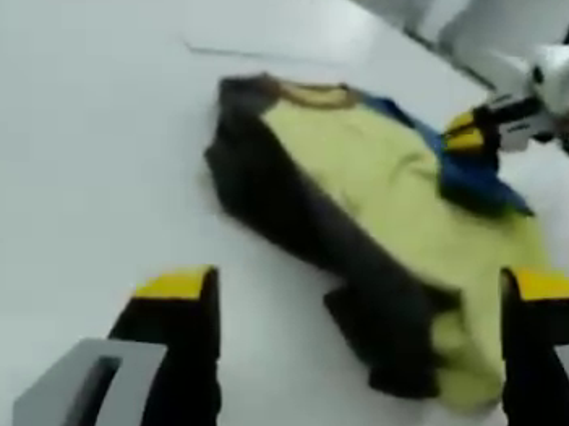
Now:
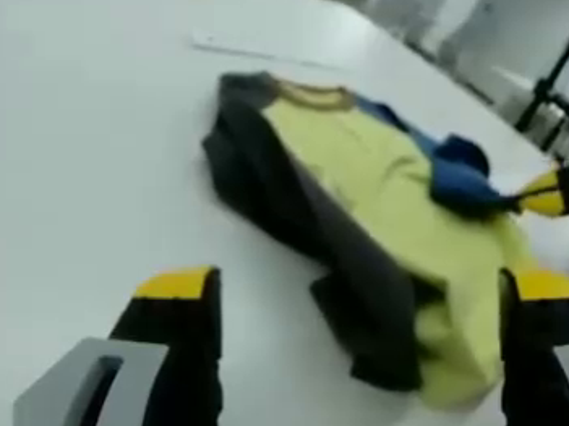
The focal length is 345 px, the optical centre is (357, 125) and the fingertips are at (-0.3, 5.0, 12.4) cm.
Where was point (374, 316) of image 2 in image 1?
[389, 325]
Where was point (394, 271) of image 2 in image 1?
[405, 277]
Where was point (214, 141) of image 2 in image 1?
[216, 150]
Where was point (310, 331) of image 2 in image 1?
[324, 342]
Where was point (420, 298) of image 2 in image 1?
[434, 306]
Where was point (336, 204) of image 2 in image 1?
[342, 209]
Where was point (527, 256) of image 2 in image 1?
[541, 253]
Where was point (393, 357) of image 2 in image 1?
[409, 366]
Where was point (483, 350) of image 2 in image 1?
[494, 354]
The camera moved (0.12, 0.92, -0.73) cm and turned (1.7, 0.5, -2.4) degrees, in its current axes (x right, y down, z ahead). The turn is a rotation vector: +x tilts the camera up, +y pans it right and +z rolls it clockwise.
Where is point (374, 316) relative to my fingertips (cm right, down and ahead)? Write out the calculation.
Match in image 1: (389, 325)
Lens distortion: too large to triangulate
Depth ~ 16.0 cm
Right of the camera ~ 0.9 cm
Down from the camera ~ 10.0 cm
From the fingertips = (right, down, depth) - fingertips = (0.9, 10.0, 16.0) - (-0.3, 5.0, 12.4) = (1.2, 5.0, 3.6) cm
Would the fingertips close on that exact spot? no
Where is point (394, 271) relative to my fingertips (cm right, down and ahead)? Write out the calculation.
Match in image 1: (405, 277)
Lens distortion: too large to triangulate
Depth ~ 16.7 cm
Right of the camera ~ 1.9 cm
Down from the camera ~ 7.6 cm
From the fingertips = (right, down, depth) - fingertips = (1.9, 7.6, 16.7) - (-0.3, 5.0, 12.4) = (2.2, 2.6, 4.3) cm
Would the fingertips close on that exact spot? no
